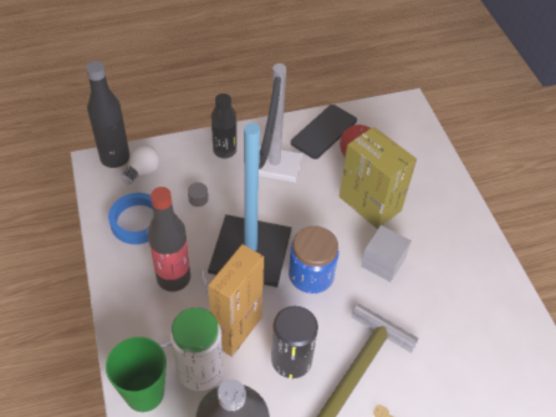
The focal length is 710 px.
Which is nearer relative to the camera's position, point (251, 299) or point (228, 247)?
point (251, 299)

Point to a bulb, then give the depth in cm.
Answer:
(141, 163), 131.3 cm

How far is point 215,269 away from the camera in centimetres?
121.6

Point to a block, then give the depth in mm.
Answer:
(386, 253), 1198 mm

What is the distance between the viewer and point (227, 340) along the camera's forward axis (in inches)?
43.18

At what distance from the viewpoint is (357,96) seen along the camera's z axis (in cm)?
244.0

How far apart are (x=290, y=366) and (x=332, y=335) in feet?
0.384

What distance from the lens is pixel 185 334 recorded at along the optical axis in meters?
0.995

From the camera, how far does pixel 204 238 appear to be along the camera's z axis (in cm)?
127.2

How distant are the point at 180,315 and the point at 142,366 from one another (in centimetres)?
13.7

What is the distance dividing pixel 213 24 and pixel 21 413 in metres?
1.559

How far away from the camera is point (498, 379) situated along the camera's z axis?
1133 millimetres

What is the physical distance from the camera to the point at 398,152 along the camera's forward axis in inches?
47.81

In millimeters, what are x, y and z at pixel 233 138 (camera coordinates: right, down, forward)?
(-86, -133, 1353)

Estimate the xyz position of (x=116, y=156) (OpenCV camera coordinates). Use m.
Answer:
(-0.308, -0.099, 1.338)

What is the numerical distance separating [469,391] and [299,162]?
516mm

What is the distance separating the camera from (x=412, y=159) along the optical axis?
3.955 ft

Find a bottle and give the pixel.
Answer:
(224,127)
